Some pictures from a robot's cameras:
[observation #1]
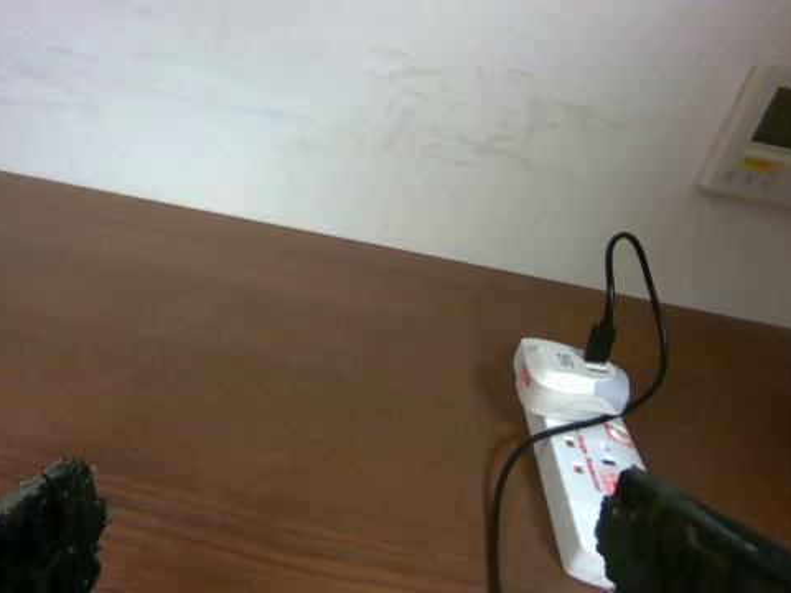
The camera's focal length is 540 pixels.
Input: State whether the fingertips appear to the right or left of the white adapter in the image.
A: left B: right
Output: A
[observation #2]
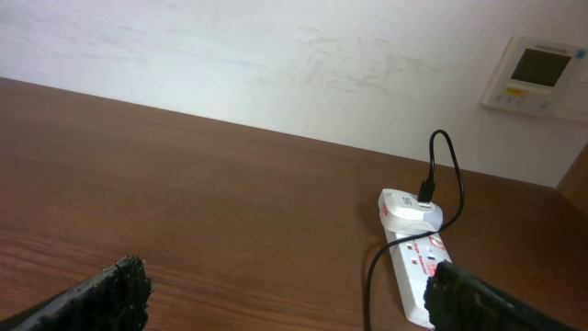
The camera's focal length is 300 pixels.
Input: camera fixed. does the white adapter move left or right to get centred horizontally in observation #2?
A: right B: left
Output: B
